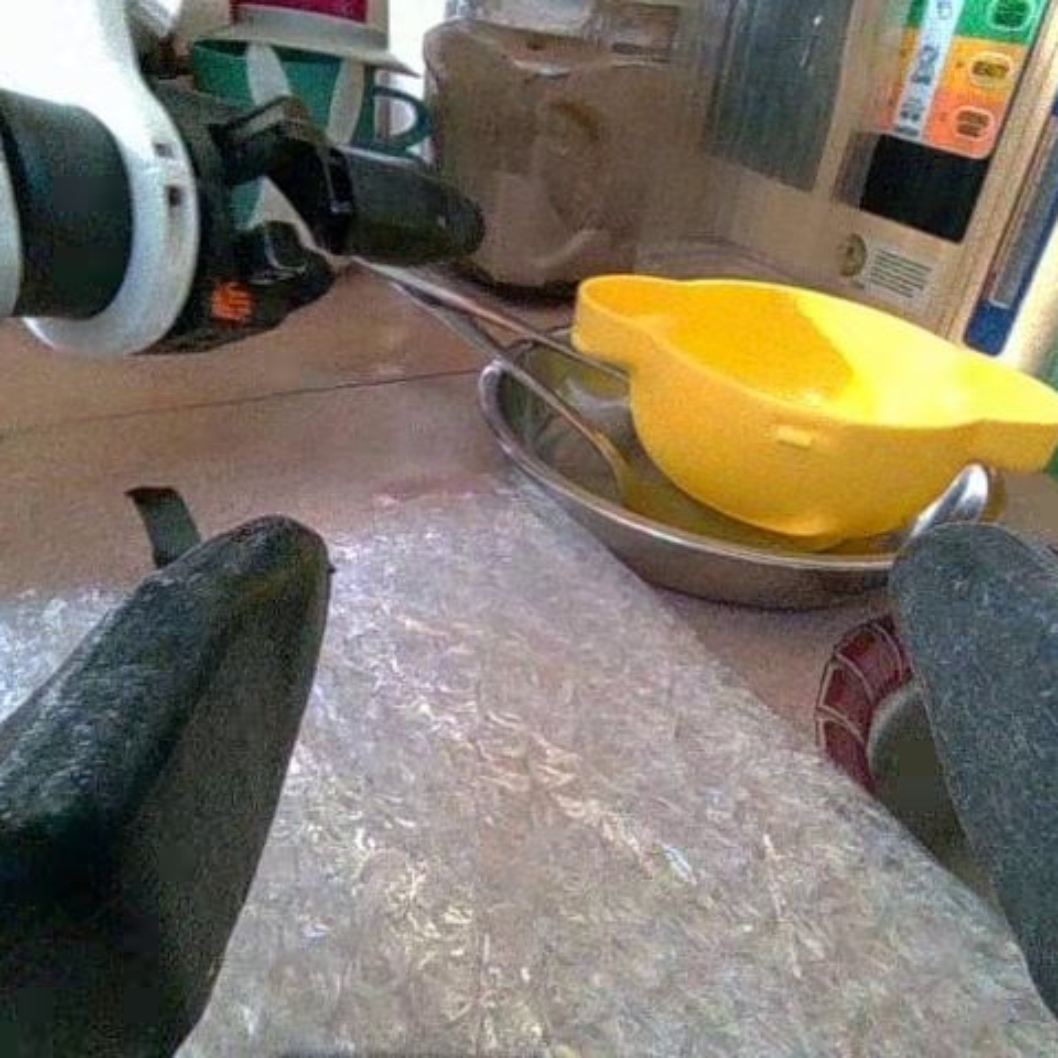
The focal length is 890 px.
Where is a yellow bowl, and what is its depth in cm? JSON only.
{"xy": [807, 413], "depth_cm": 23.0}
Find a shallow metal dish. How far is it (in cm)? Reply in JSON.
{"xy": [770, 574], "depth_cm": 22.9}
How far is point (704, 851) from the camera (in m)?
0.153
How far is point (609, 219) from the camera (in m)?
0.412
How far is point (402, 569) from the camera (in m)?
0.219
